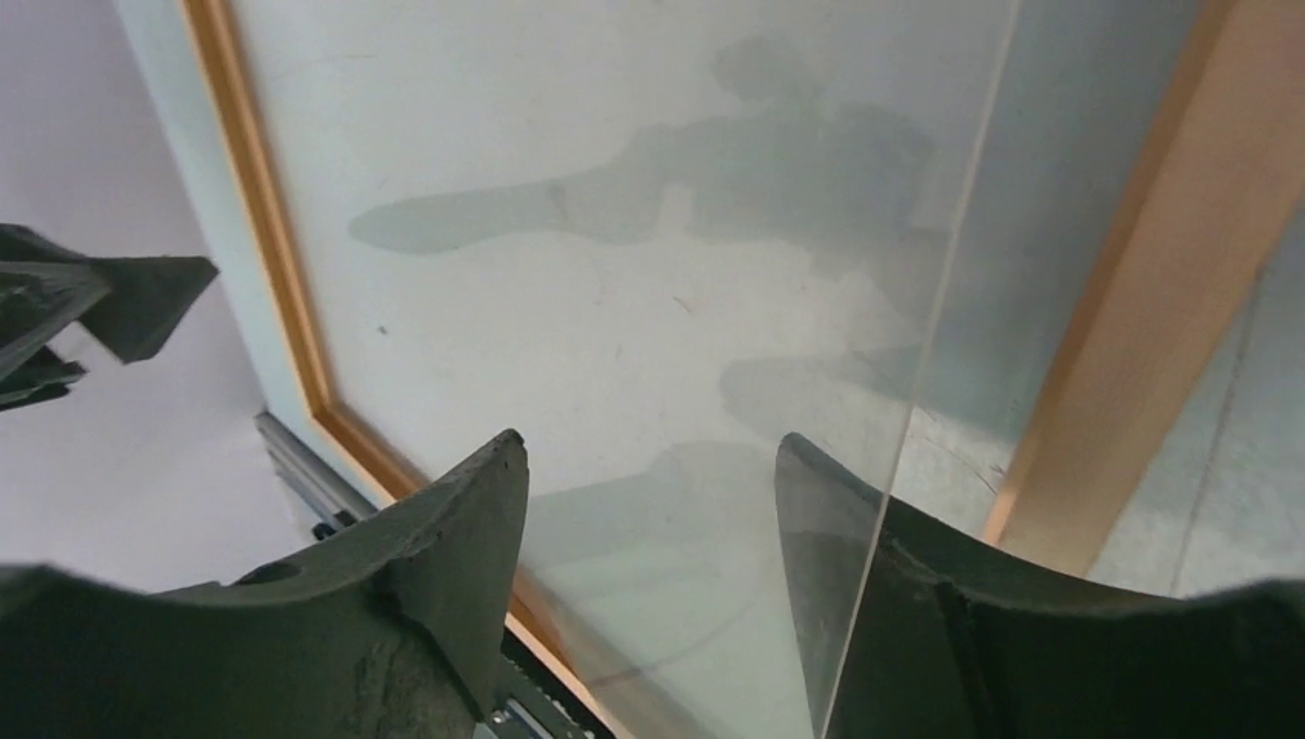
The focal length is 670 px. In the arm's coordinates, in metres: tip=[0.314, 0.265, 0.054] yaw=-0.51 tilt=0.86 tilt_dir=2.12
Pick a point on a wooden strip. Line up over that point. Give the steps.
Wooden strip: pixel (1216, 183)
Spot straight below the gripper: (765, 378)
Offset right in the picture ≈ 0.077 m
Offset up in the picture ≈ 0.066 m
Picture right, in the arm's axes = (cos(yaw), sin(yaw)) = (cos(-0.51), sin(-0.51)) = (0.873, -0.488)
Picture up, in the arm's axes = (-sin(yaw), cos(yaw)) = (0.488, 0.873)
Move = offset right * picture right + offset up * picture up = 0.077 * (0.873, -0.488) + 0.066 * (0.488, 0.873) = (0.099, 0.020) m
Goal = tip + move = (0.314, 0.265) + (0.099, 0.020) = (0.413, 0.285) m
Length of the move = sqrt(0.099^2 + 0.020^2) = 0.101 m
Lined up already (within 0.02 m)? 0.101 >= 0.02, so no
